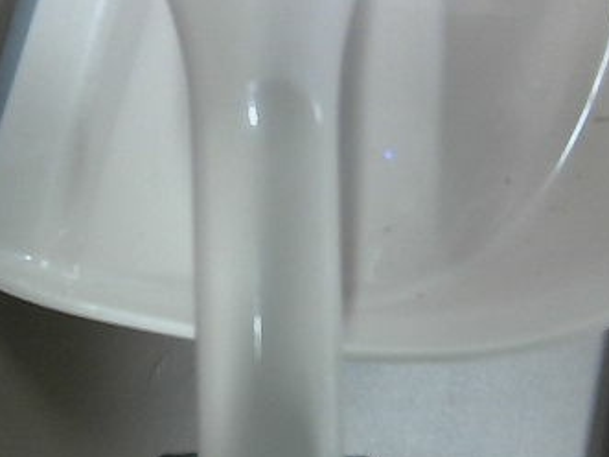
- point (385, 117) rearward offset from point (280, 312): 10.8 cm
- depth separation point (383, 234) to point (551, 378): 5.8 cm
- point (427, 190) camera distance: 24.1 cm
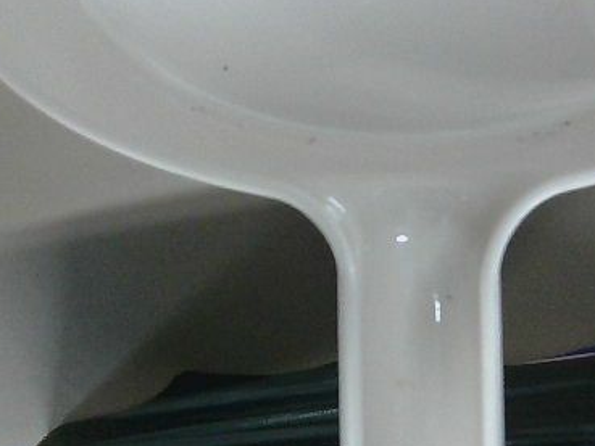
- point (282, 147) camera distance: 18.3 cm
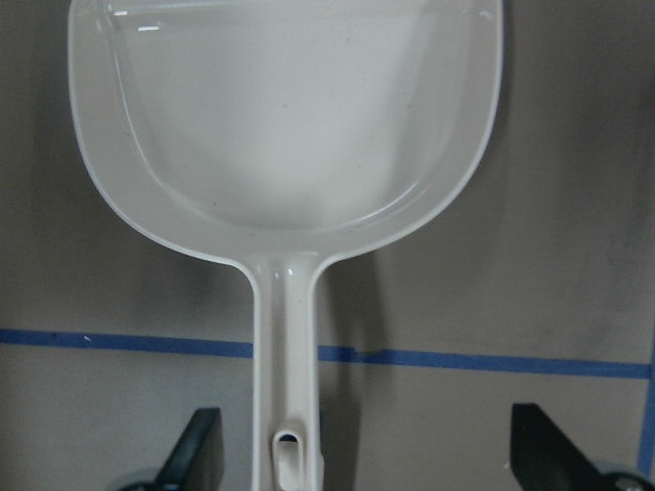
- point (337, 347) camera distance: 29.0 cm
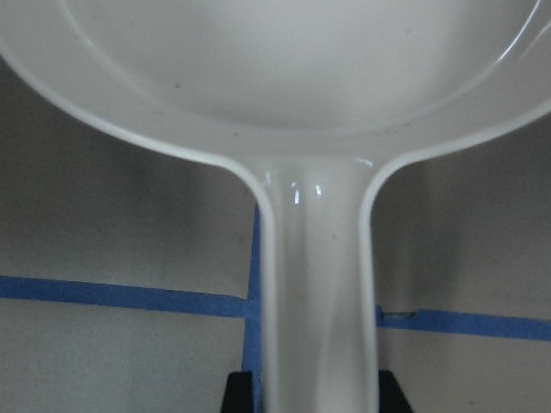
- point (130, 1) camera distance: 18.9 cm
